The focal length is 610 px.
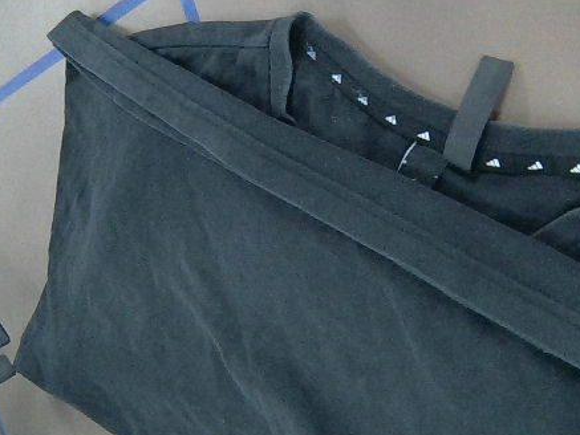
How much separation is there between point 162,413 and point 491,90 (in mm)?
329

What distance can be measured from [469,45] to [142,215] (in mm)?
249

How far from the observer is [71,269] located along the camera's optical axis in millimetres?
493

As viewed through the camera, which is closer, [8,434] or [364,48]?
[364,48]

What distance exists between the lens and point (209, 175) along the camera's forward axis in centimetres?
40.1

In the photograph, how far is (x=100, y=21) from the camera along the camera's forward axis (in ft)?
1.419

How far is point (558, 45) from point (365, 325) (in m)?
0.178

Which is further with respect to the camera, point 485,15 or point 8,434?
point 8,434

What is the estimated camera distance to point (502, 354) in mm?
318

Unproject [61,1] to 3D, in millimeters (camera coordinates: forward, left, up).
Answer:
(449, 164, 155)

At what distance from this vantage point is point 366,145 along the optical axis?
13.38 inches

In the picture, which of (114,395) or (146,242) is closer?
(146,242)

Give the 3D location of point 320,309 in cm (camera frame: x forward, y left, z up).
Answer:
(37.2, -1.9, -5.6)

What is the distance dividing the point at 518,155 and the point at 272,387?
0.213m

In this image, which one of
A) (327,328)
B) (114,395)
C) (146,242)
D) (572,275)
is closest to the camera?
(572,275)

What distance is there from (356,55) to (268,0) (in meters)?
0.066

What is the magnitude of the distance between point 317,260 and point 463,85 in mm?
129

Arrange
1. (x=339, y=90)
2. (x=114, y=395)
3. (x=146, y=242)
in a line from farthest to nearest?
(x=114, y=395), (x=146, y=242), (x=339, y=90)

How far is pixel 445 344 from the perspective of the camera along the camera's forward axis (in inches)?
13.14

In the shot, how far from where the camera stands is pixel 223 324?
1.360ft

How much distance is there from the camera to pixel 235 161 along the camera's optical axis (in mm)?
386

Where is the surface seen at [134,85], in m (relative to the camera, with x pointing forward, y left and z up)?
(0.422, 0.106, 0.090)

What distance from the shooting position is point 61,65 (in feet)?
1.515
